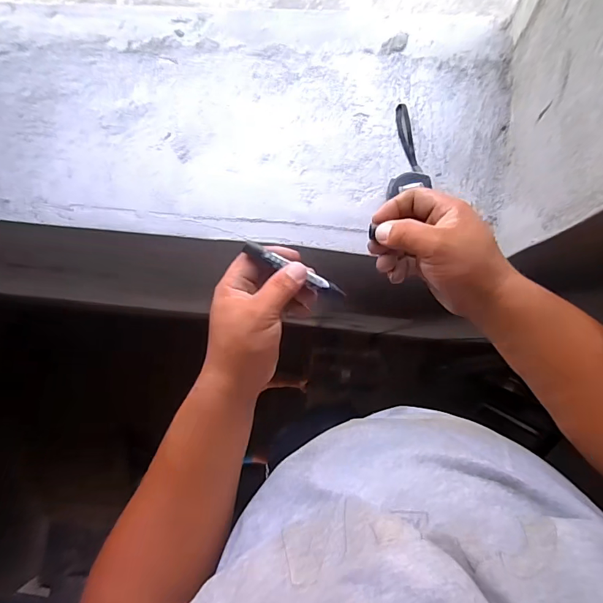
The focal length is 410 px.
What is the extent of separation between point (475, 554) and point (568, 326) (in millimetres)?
190

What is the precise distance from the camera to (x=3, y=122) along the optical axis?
657 mm

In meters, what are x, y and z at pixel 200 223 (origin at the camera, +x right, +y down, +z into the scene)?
(-0.149, -0.115, 0.614)

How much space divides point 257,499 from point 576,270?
52.1 centimetres

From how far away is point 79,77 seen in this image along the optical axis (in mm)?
662

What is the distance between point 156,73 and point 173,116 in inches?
3.04

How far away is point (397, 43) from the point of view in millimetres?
627

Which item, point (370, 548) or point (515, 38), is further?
point (515, 38)

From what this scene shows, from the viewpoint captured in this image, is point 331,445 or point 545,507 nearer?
point 545,507

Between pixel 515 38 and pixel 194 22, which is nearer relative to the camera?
pixel 515 38

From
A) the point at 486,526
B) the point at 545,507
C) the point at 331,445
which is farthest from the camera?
the point at 331,445

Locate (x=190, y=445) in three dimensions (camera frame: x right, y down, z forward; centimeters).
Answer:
(-9.7, 12.6, 36.3)

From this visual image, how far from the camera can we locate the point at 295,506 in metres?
0.37

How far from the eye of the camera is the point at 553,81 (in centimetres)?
45.8

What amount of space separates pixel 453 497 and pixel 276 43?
659mm

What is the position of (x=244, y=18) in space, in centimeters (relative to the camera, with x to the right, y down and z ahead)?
(-9.1, -44.8, 65.6)

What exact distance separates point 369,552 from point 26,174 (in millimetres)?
705

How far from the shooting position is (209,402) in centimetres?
37.0

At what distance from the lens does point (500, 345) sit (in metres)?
0.38

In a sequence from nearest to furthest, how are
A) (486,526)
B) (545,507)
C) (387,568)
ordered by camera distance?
1. (387,568)
2. (486,526)
3. (545,507)

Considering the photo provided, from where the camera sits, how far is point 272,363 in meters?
0.39

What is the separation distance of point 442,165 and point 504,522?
475 millimetres

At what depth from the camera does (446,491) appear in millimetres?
331
